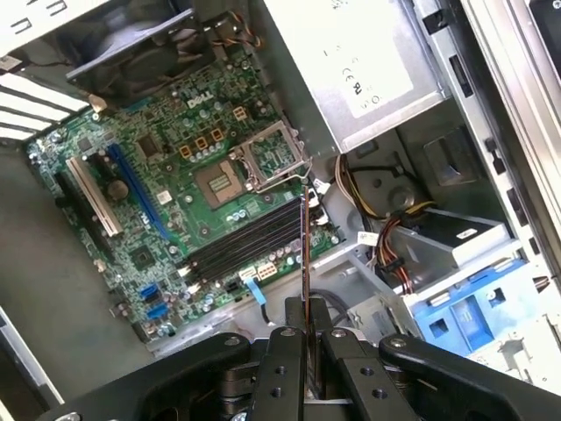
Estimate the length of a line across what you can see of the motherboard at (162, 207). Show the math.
Physical span ≈ 24.9 cm
Endpoints: (87, 249), (295, 135)
Apparent span = sqrt((295 - 87)^2 + (249 - 135)^2) = 237 px
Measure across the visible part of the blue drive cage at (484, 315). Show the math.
Physical span ≈ 4.3 cm
Endpoints: (466, 279), (495, 338)
Apparent span = sqrt((495 - 466)^2 + (338 - 279)^2) = 66 px
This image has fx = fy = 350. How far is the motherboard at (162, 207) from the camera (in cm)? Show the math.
Depth = focal length * physical span / apparent span = 350 * 24.9 / 237 = 36.8 cm
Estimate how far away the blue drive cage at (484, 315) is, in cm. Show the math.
Depth = focal length * physical span / apparent span = 350 * 4.3 / 66 = 22.8 cm
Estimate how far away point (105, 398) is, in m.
0.079
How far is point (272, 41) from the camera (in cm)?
25.0
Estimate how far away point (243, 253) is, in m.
0.367
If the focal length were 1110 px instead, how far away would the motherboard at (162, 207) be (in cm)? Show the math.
Depth = focal length * physical span / apparent span = 1110 * 24.9 / 237 = 116.6 cm
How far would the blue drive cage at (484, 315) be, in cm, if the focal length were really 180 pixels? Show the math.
Depth = focal length * physical span / apparent span = 180 * 4.3 / 66 = 11.7 cm
